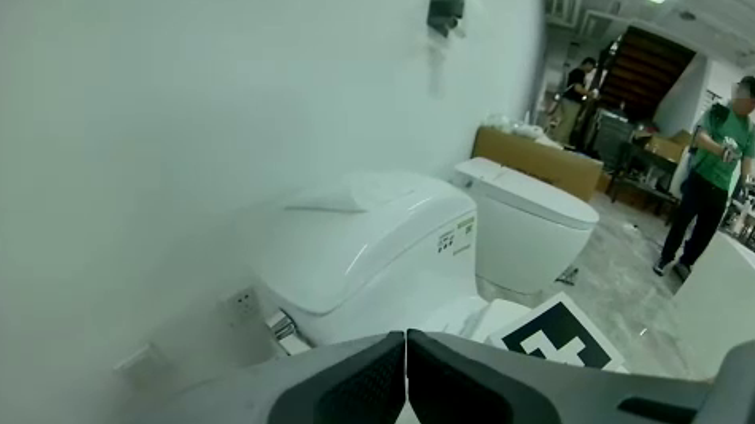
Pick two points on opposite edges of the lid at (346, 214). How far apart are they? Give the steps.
Actual size ≈ 12.1 cm
Opposite edges: (326, 185), (384, 267)
Size in pixels = √((384 - 326)² + (267 - 185)²) = 100 px
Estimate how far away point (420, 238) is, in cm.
33.0
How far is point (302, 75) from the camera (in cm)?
40.8
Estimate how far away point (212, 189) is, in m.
0.349
